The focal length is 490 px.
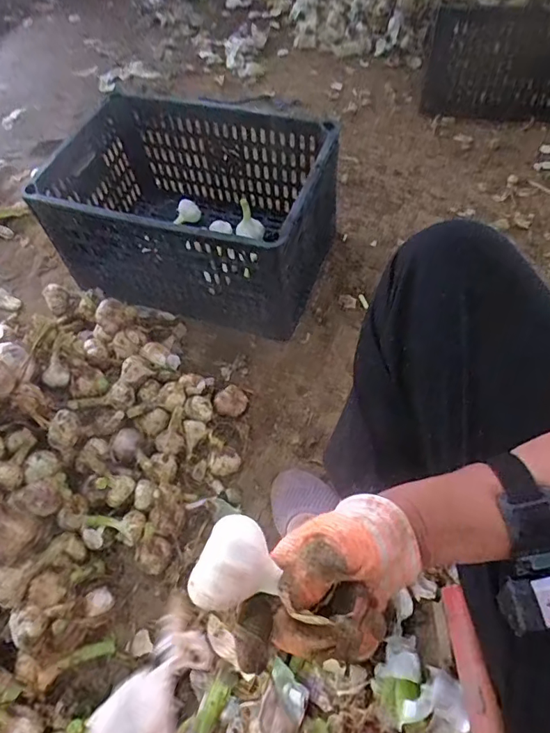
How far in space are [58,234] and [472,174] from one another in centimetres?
86.5

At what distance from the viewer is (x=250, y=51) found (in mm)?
1384

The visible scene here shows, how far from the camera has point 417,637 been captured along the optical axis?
582 mm

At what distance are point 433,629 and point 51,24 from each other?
79.49 inches

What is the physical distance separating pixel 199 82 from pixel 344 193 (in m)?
0.602

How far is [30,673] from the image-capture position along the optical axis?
0.564m

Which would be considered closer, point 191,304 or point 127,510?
point 127,510

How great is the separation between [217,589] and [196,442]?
476mm

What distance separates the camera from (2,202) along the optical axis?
42.83 inches

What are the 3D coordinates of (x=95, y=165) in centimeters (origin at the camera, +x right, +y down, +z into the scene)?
(-32.7, -36.8, 89.6)

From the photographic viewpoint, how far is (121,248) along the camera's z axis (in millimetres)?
800

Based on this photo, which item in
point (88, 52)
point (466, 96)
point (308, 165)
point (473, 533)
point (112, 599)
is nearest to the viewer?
point (473, 533)

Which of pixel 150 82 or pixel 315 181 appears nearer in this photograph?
pixel 315 181

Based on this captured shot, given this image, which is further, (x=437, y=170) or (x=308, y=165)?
(x=437, y=170)

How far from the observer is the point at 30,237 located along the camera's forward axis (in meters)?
1.045

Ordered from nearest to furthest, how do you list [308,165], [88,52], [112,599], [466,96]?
[112,599] → [308,165] → [466,96] → [88,52]

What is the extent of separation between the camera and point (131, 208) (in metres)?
1.027

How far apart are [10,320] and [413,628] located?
0.854 m

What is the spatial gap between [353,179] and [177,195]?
38.8 cm

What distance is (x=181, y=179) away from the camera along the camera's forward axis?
99.4 cm

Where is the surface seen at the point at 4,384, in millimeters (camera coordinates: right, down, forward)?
(-380, 25, 690)

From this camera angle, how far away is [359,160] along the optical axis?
1.122 metres

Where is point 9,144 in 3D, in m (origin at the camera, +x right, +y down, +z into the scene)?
(-0.668, -0.559, 1.233)
